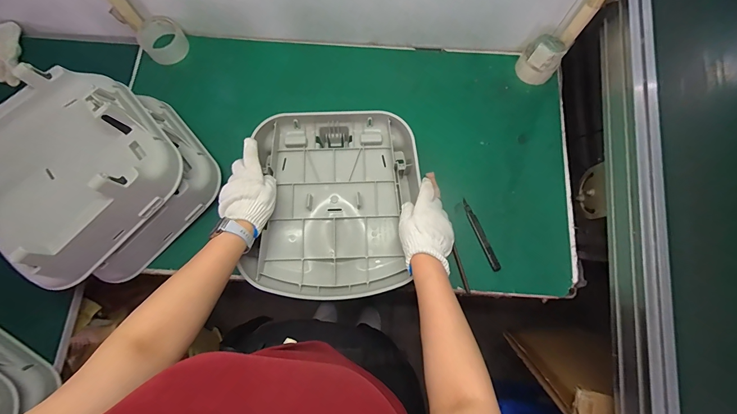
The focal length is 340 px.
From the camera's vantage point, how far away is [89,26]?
41.41 inches

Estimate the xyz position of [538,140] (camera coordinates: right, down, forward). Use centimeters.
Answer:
(35.9, -14.1, 72.2)

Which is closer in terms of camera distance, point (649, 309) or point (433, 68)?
point (649, 309)

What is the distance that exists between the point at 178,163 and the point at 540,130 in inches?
27.89

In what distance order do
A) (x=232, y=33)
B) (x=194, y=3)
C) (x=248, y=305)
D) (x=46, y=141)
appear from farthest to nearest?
(x=248, y=305), (x=232, y=33), (x=194, y=3), (x=46, y=141)

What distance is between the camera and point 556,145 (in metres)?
0.718

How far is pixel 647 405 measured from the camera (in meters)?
0.515

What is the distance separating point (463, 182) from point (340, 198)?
0.270m

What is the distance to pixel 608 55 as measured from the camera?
67.1 cm

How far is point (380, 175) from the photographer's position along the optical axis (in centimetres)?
63.8

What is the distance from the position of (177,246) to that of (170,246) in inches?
0.51

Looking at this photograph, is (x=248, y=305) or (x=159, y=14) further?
(x=248, y=305)

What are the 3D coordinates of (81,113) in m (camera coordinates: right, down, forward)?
(-0.478, -0.156, 0.569)

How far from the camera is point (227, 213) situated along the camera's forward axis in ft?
1.774

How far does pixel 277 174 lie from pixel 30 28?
0.703 m

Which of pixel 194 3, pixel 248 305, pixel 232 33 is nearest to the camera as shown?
pixel 194 3

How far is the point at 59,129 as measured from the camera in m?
0.570

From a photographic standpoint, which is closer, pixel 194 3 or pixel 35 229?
pixel 35 229

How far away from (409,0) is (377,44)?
0.131 metres

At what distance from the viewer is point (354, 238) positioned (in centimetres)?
61.2

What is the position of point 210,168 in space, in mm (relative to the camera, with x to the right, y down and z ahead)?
(-306, -75, 663)

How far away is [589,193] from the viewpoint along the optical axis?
0.693 m

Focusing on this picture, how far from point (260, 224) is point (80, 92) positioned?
1.263 feet
